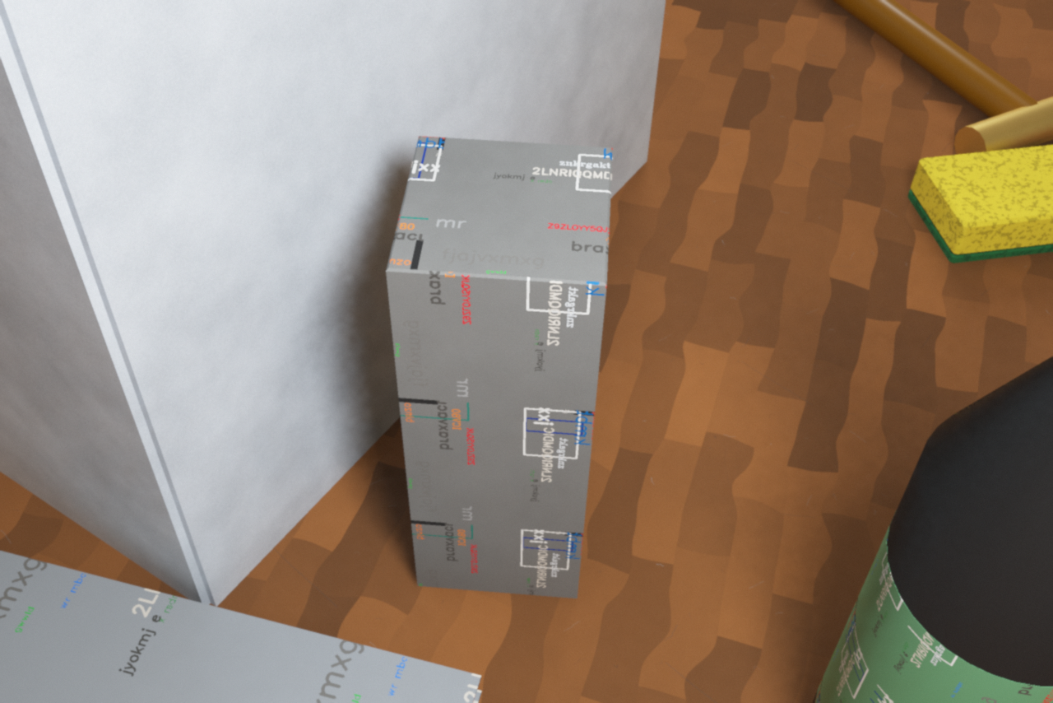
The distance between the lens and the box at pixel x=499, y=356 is 0.39m.
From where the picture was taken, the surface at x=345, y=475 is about 0.55m away.
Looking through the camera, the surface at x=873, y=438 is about 0.57m away.
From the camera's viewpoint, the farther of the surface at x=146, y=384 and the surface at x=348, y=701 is the surface at x=348, y=701.
